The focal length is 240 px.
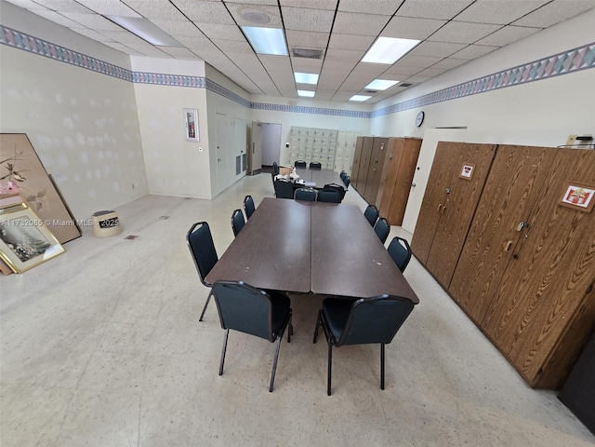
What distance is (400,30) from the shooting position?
8.76 ft

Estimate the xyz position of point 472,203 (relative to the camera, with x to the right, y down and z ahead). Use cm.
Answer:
(185, -21, 249)

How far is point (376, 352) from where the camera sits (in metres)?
1.97

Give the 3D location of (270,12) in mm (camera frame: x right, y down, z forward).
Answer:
(-291, -2234, 2496)

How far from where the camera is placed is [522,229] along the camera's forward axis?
1.92 metres

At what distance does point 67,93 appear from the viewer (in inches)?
136

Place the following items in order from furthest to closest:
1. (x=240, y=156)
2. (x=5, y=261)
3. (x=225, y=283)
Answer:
(x=240, y=156) > (x=5, y=261) > (x=225, y=283)

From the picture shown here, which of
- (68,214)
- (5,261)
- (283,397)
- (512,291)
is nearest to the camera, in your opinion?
(283,397)

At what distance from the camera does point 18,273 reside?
2.53m

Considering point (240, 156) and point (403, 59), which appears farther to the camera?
point (240, 156)

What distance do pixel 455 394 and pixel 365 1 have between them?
3.34 m

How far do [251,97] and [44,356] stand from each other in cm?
907

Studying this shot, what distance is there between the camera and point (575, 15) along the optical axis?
2.11 m

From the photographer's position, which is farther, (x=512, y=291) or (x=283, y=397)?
(x=512, y=291)

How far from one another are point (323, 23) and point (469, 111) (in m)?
2.44

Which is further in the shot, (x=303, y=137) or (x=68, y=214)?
(x=303, y=137)

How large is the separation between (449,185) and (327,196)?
1.63 m

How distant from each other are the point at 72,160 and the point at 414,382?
5169 mm

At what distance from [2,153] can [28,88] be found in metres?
0.91

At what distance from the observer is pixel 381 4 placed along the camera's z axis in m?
2.19

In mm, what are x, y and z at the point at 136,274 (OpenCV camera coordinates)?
(-1840, 578, 2684)

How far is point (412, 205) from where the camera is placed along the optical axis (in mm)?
4469

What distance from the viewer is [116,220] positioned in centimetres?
357
